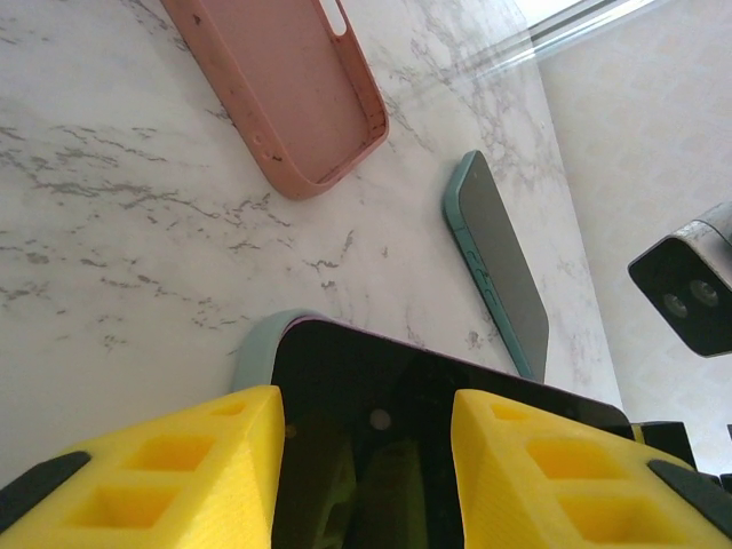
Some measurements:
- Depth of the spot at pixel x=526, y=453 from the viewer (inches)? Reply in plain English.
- From the viewpoint of this photo, the spot at pixel x=526, y=453 is 2.6 inches away.
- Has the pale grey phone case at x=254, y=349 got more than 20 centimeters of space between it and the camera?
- No
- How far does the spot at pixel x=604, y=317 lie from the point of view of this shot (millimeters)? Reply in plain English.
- The distance between the lens and the spot at pixel x=604, y=317 is 636 millimeters.
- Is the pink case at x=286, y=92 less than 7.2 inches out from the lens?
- Yes
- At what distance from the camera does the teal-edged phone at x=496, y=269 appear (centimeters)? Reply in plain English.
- Measured from the camera, the teal-edged phone at x=496, y=269 is 25.1 centimeters away.
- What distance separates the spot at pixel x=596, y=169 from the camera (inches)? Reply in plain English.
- The distance from the camera to the spot at pixel x=596, y=169 is 24.7 inches.
